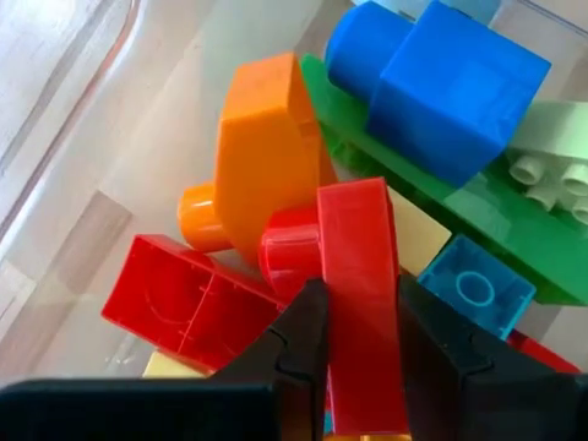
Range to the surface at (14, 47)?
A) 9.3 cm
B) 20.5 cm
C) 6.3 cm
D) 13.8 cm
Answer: B)
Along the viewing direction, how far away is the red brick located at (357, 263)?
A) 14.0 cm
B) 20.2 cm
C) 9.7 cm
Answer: C)
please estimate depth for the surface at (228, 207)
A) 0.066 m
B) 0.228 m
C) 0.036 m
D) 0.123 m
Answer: D)
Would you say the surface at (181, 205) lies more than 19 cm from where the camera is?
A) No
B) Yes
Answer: A)
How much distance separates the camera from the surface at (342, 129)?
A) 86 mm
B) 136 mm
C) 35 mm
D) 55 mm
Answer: B)
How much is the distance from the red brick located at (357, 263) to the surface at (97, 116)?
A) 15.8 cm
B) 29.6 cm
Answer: A)
